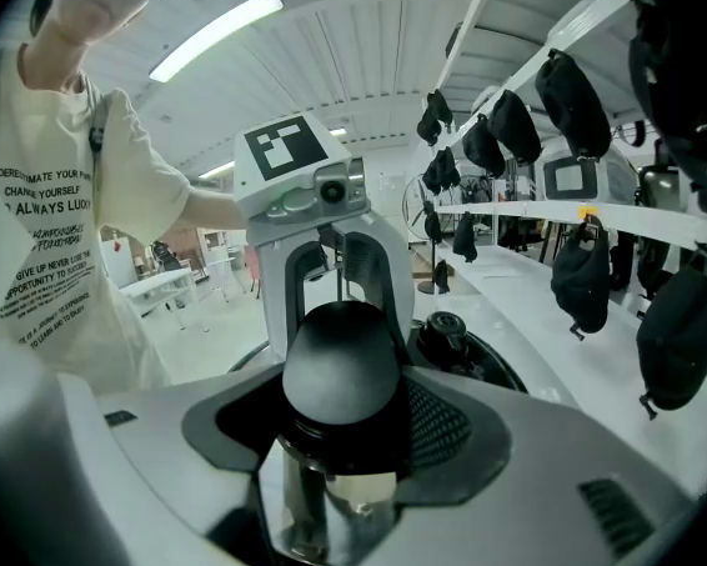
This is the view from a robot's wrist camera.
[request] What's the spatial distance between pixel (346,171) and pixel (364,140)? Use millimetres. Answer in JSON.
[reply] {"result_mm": 5081}
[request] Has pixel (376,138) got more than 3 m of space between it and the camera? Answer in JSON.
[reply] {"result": true}
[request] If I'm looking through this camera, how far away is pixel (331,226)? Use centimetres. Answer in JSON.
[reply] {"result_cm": 14.5}
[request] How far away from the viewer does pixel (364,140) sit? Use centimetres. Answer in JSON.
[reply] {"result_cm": 391.8}
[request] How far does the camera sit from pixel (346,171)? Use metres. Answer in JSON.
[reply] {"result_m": 0.125}
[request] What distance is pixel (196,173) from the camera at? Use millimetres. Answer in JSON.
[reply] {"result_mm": 3179}
